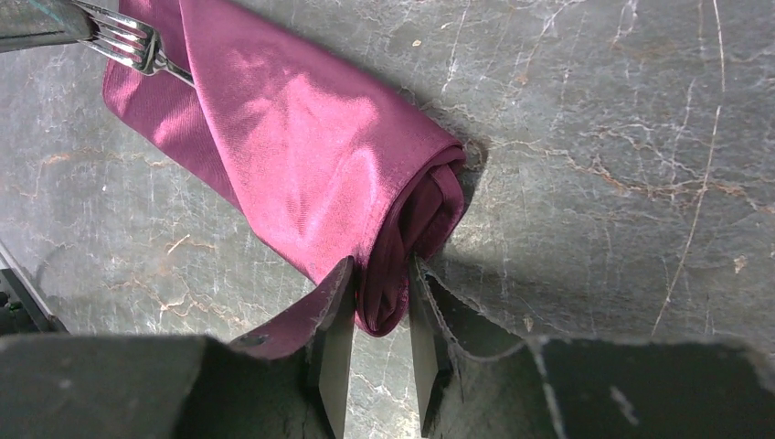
Fingertip proximity: the napkin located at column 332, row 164 or the fork? The napkin
